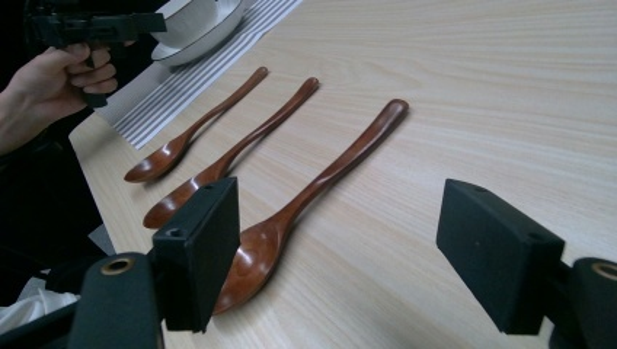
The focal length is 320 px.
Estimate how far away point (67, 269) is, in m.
0.388
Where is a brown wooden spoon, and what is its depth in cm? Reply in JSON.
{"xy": [162, 160], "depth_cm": 30.5}
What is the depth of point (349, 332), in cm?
14.0
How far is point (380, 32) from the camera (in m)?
0.297
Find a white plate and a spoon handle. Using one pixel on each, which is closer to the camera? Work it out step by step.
White plate: at (170, 55), depth ≈ 46.5 cm
Spoon handle: at (389, 119), depth ≈ 20.6 cm
Comparison: 20.6 < 46.5
Answer: spoon handle
